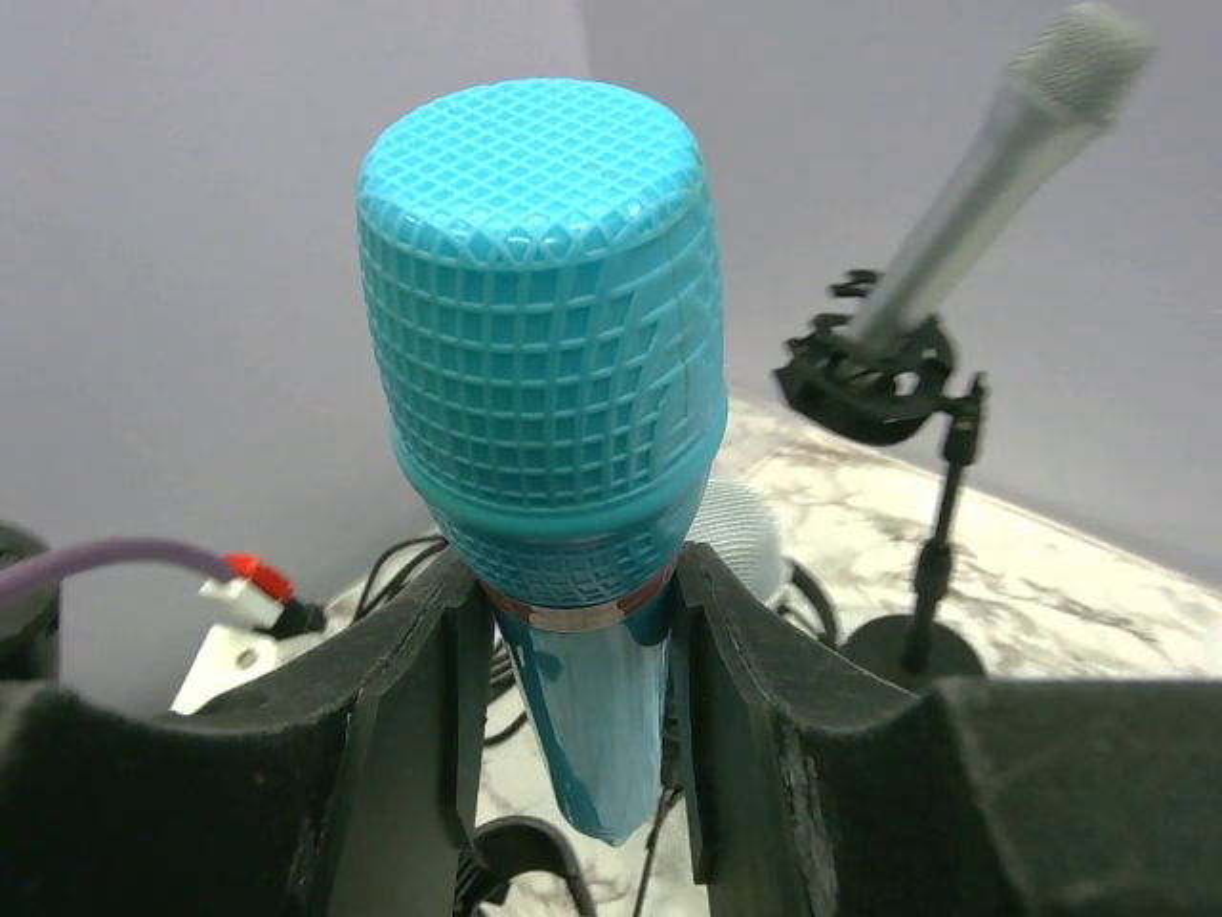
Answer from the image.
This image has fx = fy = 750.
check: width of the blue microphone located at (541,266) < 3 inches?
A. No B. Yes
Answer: B
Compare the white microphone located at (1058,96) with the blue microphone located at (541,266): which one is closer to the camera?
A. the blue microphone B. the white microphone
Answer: A
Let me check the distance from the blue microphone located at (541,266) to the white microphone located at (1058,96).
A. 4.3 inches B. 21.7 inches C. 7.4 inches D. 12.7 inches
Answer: D
